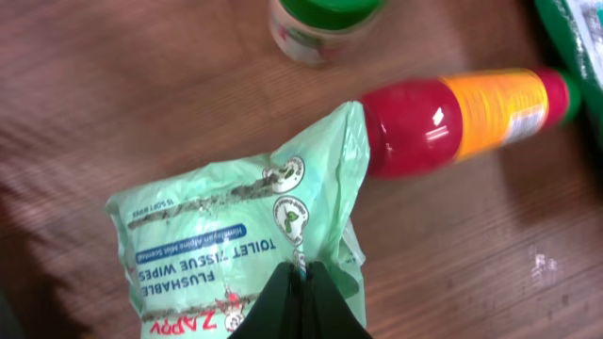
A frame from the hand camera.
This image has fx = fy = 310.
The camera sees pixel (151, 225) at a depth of 12.5 cm.
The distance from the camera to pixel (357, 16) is 15.3 cm.
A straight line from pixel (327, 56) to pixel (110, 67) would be 15.3 cm long.
